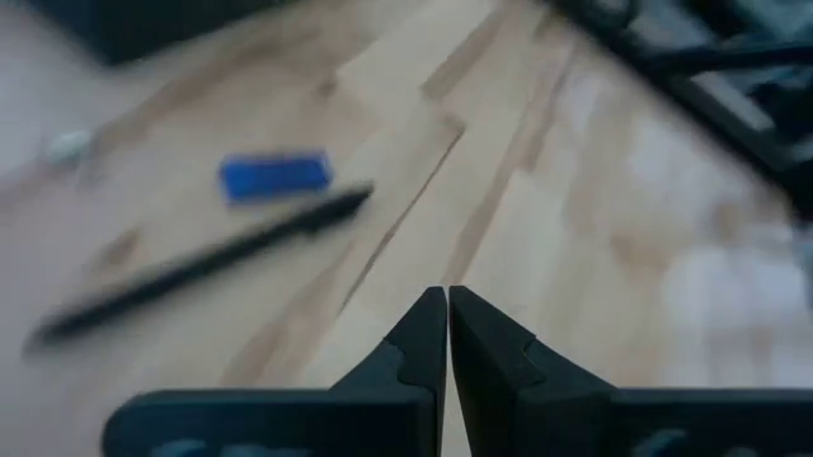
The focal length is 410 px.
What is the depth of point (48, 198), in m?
0.151
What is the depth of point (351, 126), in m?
0.240
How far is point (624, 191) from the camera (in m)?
0.336
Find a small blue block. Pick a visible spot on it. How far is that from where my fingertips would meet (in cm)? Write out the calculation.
Where the fingertips would meet: at (448, 304), depth ≈ 11.0 cm
Small blue block: at (267, 177), depth ≈ 19.1 cm
Ahead = object depth - fingertip depth = 19.1 - 11.0 = 8.1 cm
Right of the fingertips ≈ -7.6 cm
Down from the fingertips ≈ -4.5 cm
Total distance = sqrt(ahead^2 + right^2 + down^2) = sqrt(8.1^2 + (-7.6)^2 + (-4.5)^2) = 12.0 cm
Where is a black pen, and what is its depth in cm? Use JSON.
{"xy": [103, 306], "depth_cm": 13.9}
